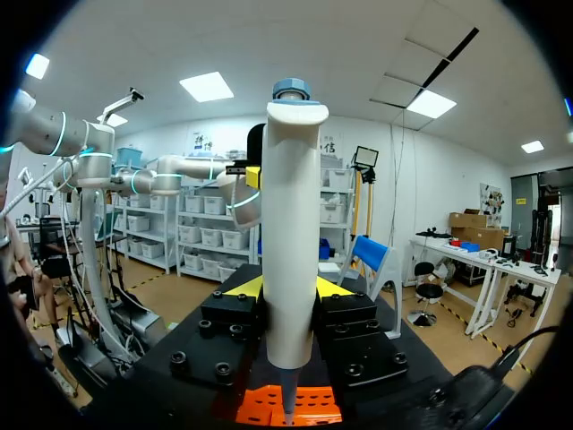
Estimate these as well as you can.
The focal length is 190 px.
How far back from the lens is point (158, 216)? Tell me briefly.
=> 2.88 m, roughly.
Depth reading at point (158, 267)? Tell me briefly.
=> Around 2.47 m.
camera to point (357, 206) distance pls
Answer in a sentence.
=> Point (357, 206) sits about 2.06 m away.
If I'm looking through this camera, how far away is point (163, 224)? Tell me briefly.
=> Somewhere near 2.86 m.
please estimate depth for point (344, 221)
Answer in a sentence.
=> Point (344, 221) sits about 2.57 m away.
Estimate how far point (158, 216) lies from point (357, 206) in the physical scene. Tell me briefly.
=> Around 3.32 m, point to point.
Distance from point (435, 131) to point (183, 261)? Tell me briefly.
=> ~4.84 m
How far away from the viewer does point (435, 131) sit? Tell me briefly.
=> Estimated at 2.44 m.
